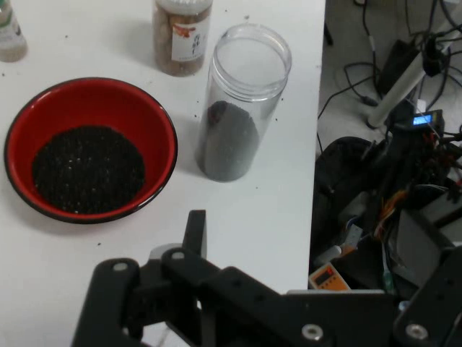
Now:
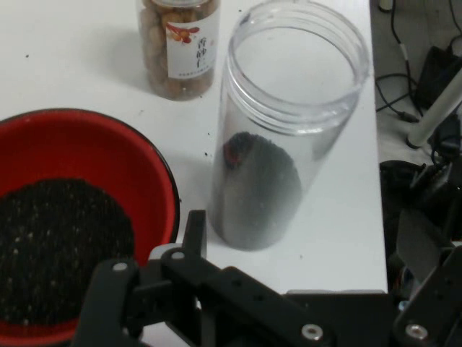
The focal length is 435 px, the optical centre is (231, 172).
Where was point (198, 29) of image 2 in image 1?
[195, 28]
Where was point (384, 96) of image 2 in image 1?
[350, 82]
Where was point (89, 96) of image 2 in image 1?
[113, 69]
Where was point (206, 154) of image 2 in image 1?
[195, 116]
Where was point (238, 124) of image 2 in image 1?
[218, 95]
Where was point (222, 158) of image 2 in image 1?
[206, 118]
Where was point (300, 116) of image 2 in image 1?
[252, 91]
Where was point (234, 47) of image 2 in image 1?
[217, 50]
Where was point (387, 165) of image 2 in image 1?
[344, 140]
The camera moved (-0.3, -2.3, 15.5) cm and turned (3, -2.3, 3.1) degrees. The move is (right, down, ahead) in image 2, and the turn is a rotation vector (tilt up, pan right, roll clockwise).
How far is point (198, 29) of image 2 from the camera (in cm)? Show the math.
Match in image 1: (195, 28)
Lens distortion: small
Corrected for the turn = (195, 28) rotated by (-3, 2.3, -3.1) degrees = (206, 55)
Disparity in y = 55 - 29 = 26 px
Pixels from centre = 55 - 172 = -117 px
Depth = (focal length * move down - pixels from centre * move ahead) / disparity = (435 * (-2.3) - (-117) * 15.5) / 26 = (-1000.5 - (-1813.5)) / 26 = 813 / 26 = 31.3 cm
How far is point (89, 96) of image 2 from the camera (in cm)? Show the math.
Match in image 1: (113, 69)
Lens distortion: small
Corrected for the turn = (113, 69) rotated by (-3, 2.3, -3.1) degrees = (128, 100)
Disparity in x = 128 - 89 = 39 px
Pixels from centre = 128 - 231 = -103 px
Depth = (focal length * move right - pixels from centre * move ahead) / disparity = (435 * (-0.3) - (-103) * 15.5) / 39 = (-130.5 - (-1596.5)) / 39 = 1466 / 39 = 37.6 cm
